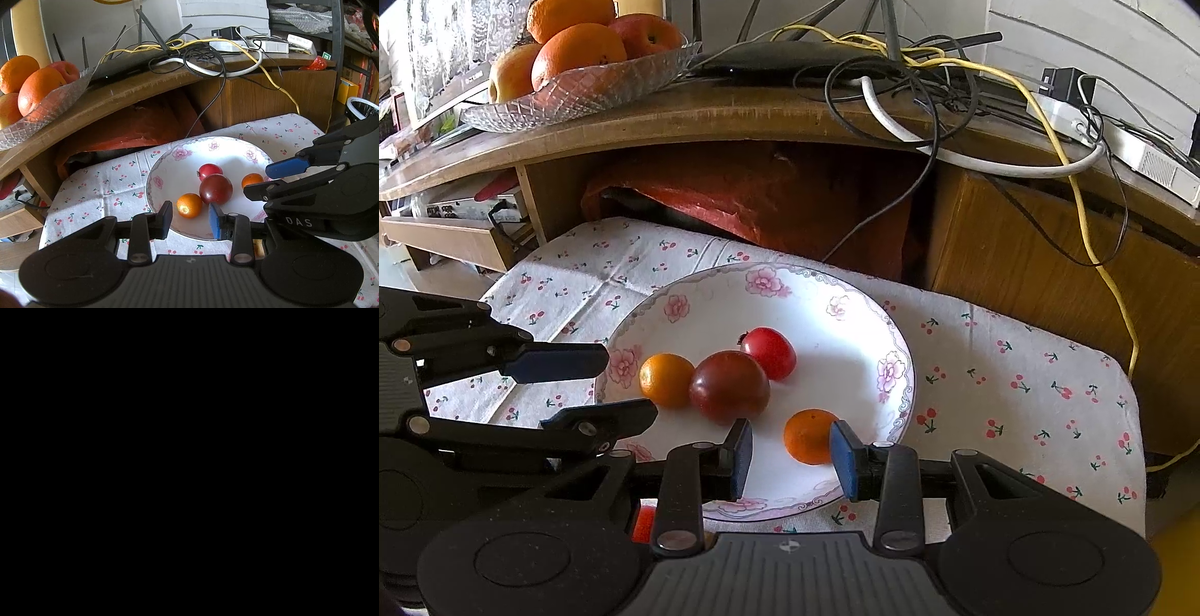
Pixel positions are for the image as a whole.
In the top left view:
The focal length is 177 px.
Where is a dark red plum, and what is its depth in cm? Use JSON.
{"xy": [215, 188], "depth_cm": 20.6}
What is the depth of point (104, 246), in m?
0.063
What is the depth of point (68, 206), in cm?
24.8
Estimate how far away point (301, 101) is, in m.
0.371
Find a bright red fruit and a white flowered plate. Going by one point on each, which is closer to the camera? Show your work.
Bright red fruit: at (210, 170), depth ~ 24.1 cm
White flowered plate: at (165, 161), depth ~ 27.3 cm
Depths: 24.1 < 27.3
Closer: bright red fruit
